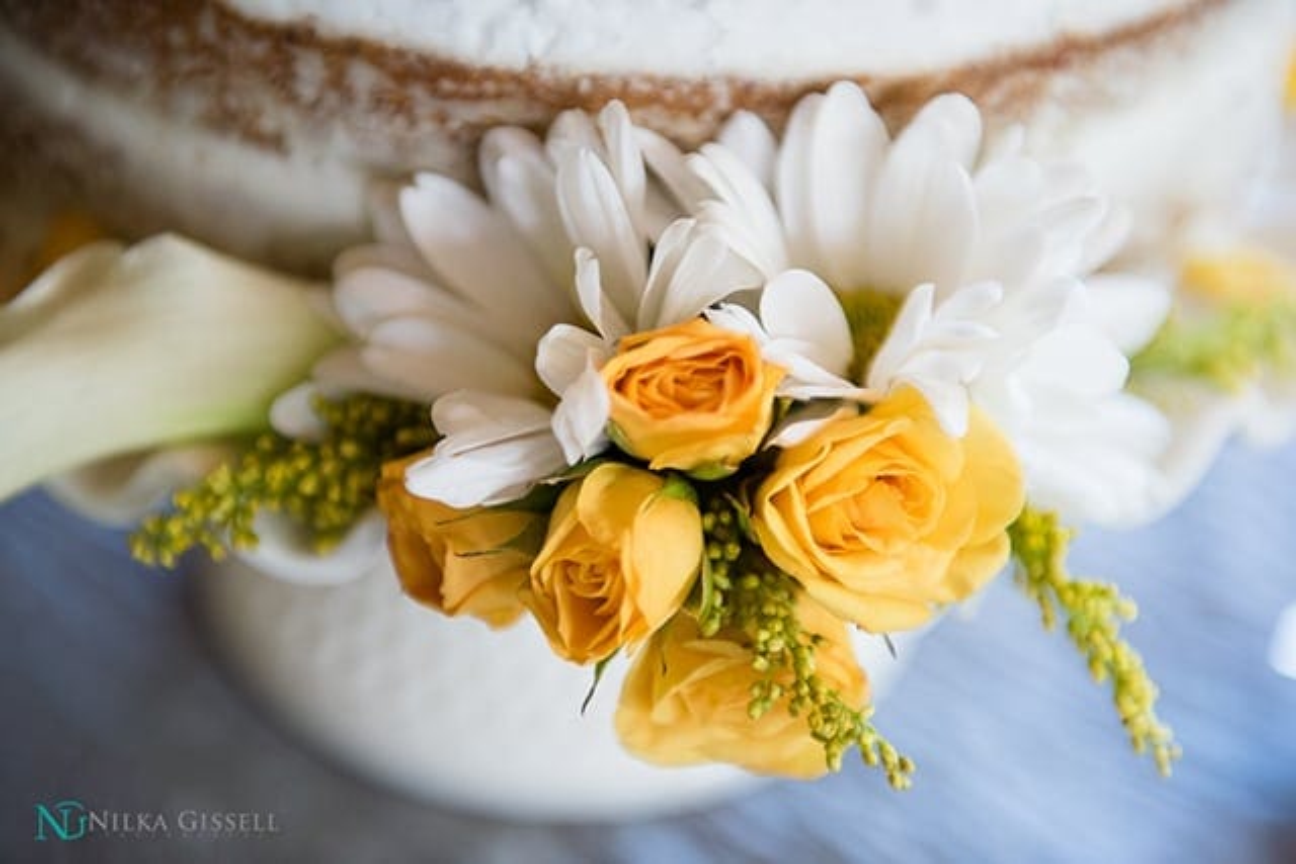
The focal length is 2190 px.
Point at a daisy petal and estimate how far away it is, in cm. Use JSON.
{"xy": [845, 181], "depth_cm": 34.2}
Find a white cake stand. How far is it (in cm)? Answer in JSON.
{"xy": [450, 703], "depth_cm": 40.4}
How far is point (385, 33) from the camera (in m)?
0.343
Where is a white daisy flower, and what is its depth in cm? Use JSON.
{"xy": [960, 278], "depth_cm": 33.4}
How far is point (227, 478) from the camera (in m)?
0.351
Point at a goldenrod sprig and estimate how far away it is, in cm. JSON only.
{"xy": [288, 482], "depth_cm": 35.8}
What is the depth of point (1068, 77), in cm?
37.1
